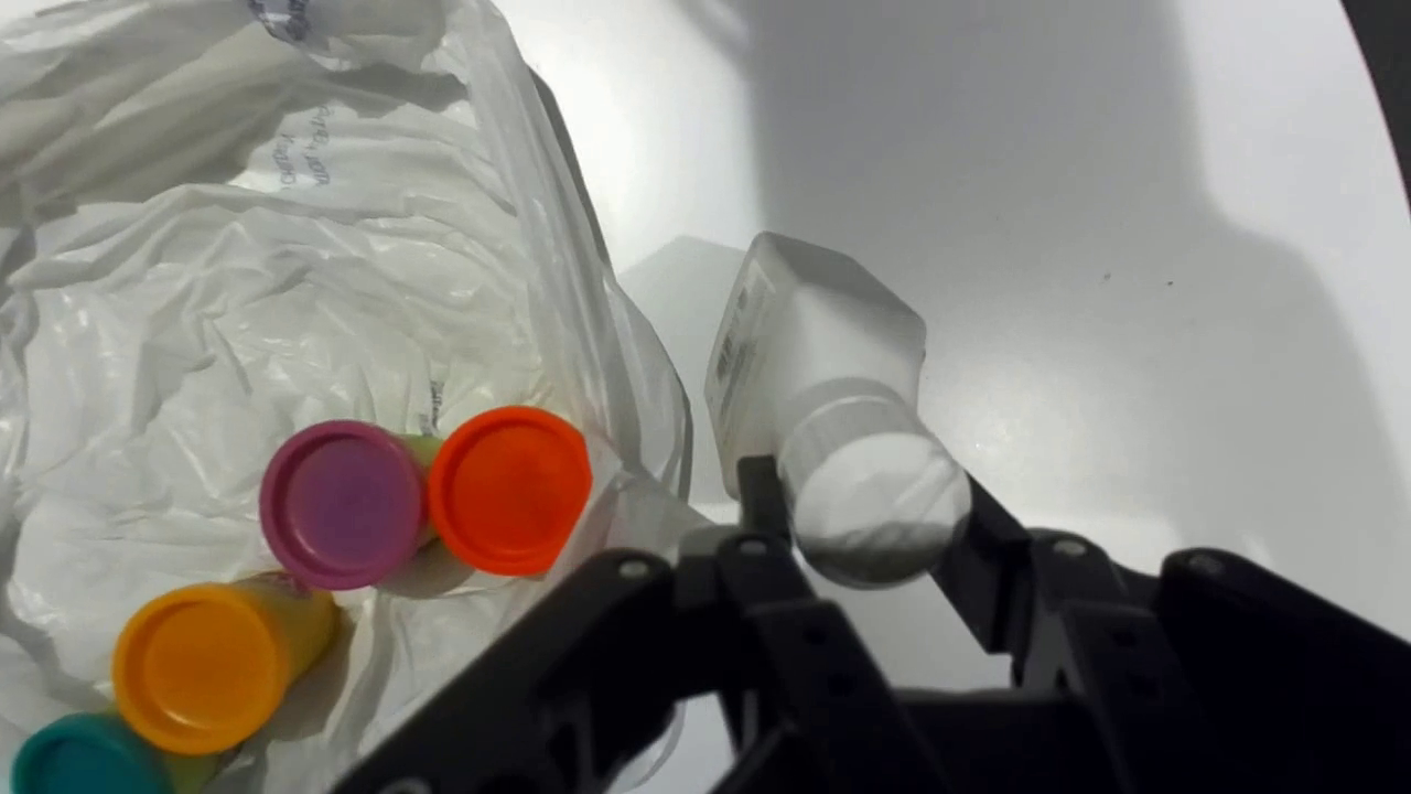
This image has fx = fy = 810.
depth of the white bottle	17.2 cm
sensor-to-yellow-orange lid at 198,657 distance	24.6 cm
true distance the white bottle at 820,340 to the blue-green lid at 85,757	25.0 cm
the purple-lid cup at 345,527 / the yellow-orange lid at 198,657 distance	6.1 cm
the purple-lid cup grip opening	5.0 cm
